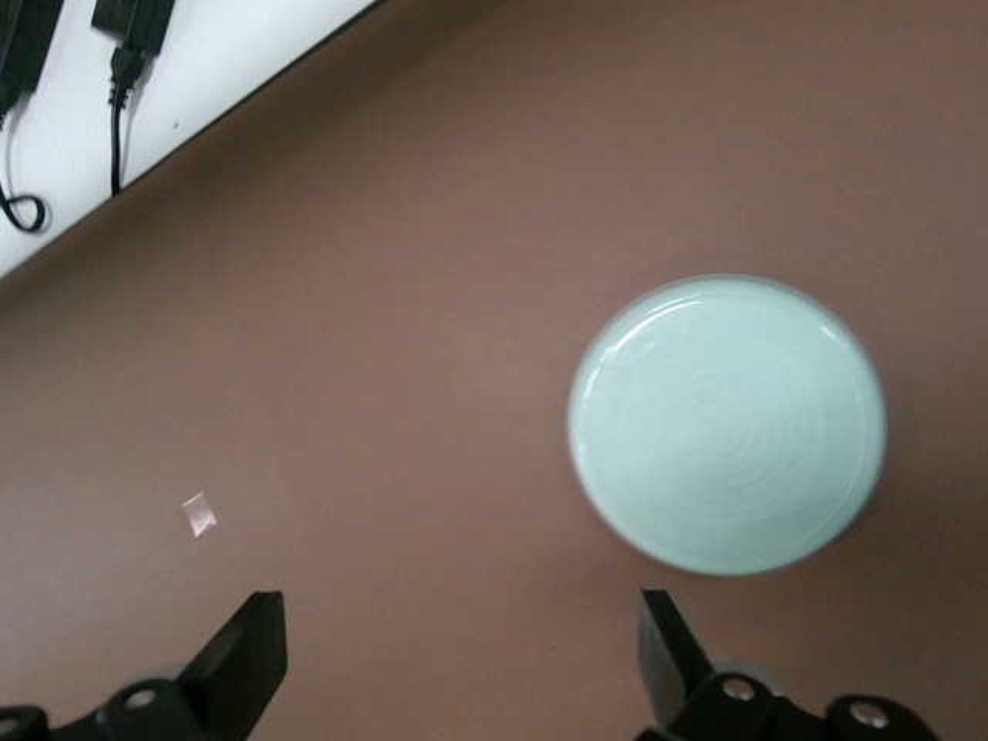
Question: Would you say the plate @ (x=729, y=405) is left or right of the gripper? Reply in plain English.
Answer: Hmm, right.

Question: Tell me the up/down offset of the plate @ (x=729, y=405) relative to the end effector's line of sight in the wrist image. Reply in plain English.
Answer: You need 3.1cm up.

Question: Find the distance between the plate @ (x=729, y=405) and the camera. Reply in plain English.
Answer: About 33.7cm from the camera.

